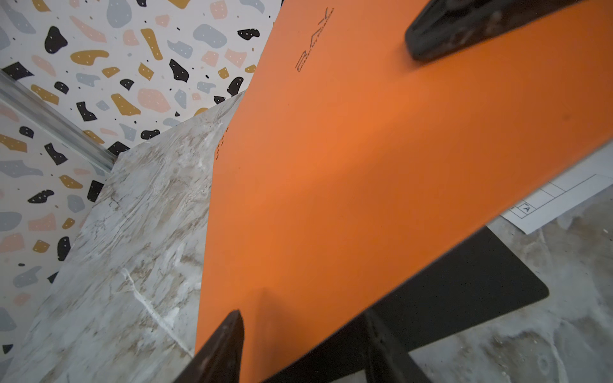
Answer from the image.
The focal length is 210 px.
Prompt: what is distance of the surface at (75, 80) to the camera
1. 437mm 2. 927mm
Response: 1

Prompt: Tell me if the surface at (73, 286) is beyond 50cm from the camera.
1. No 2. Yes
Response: 1

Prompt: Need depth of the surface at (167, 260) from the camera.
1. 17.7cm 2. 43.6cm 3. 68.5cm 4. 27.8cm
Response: 4

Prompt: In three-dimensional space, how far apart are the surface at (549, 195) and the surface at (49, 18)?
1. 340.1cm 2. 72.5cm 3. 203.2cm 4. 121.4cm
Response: 2

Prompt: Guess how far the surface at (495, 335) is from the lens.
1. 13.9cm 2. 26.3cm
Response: 1

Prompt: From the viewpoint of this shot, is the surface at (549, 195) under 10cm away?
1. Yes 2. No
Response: 2

